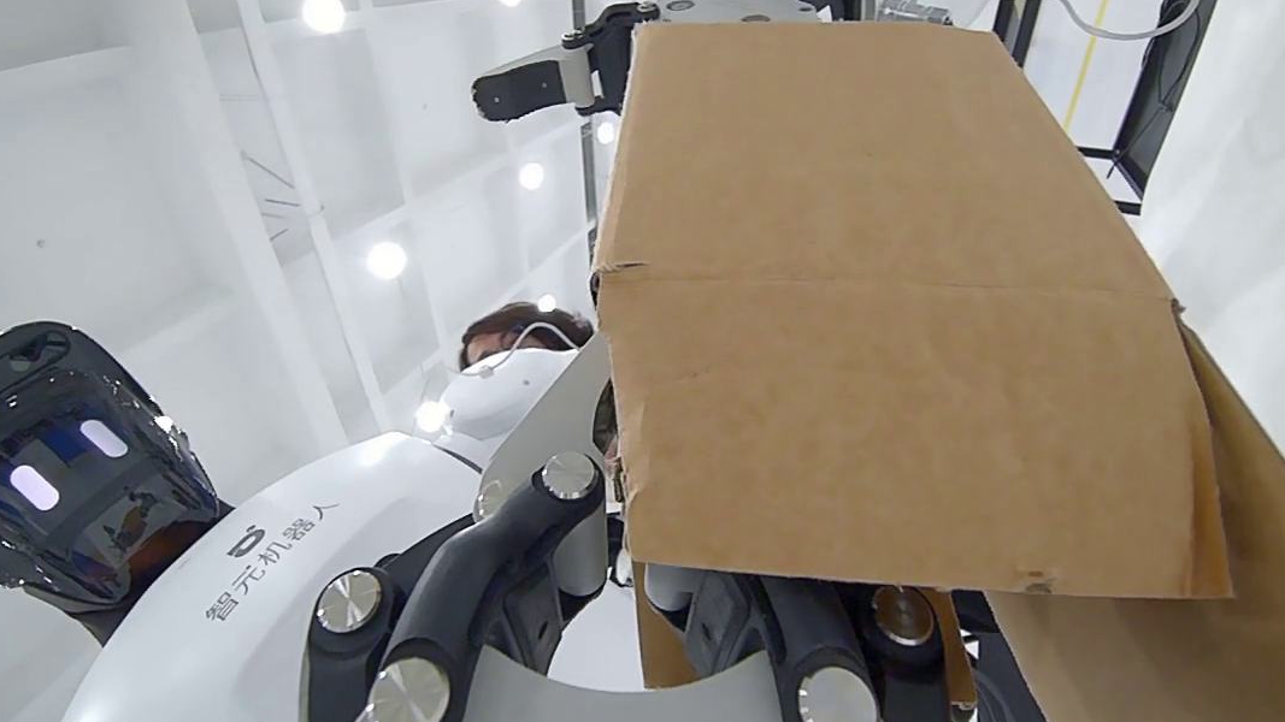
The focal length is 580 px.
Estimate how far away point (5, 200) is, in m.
2.48
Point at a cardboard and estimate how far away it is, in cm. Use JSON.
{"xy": [899, 349], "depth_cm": 6.8}
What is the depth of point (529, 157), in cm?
504.2
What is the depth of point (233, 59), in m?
3.07
